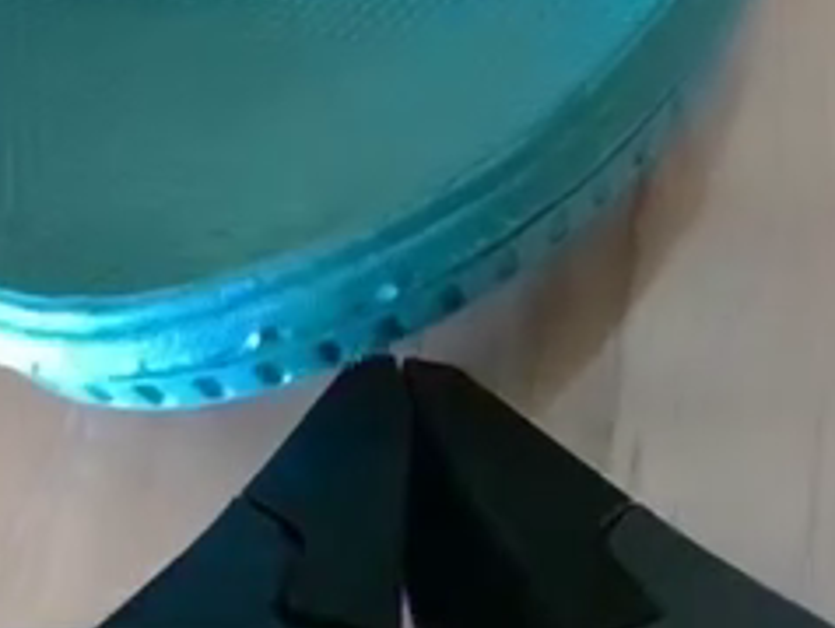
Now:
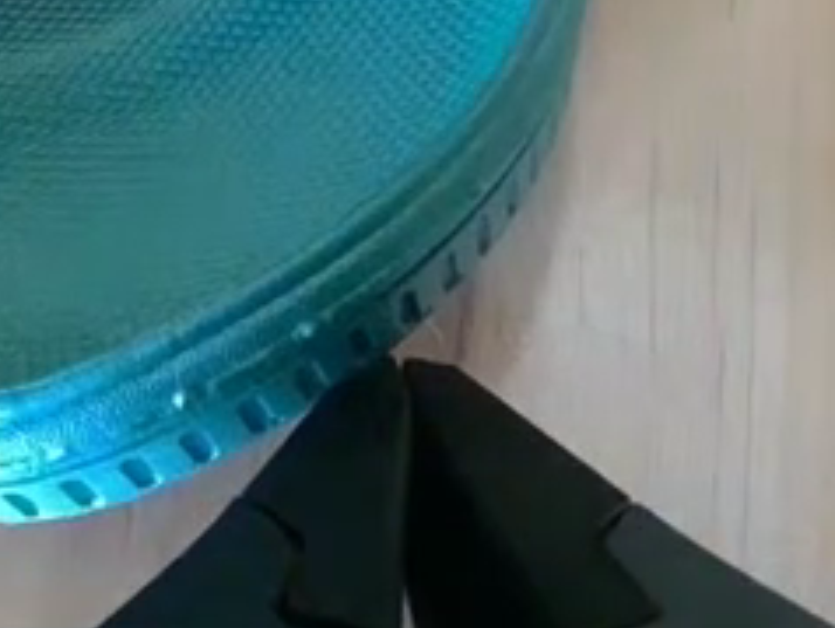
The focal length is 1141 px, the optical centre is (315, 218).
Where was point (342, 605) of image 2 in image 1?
on the gripper
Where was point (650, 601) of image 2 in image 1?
on the gripper
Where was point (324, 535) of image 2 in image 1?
on the gripper
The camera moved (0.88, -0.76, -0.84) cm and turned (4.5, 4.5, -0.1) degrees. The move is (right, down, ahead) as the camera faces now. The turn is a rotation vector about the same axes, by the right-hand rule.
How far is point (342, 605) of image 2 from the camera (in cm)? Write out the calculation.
Match in image 1: it moves with the camera, so can't triangulate
Depth by eye ≈ 6.0 cm
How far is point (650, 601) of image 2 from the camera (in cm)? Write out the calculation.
Match in image 1: it moves with the camera, so can't triangulate
Depth by eye ≈ 6.1 cm
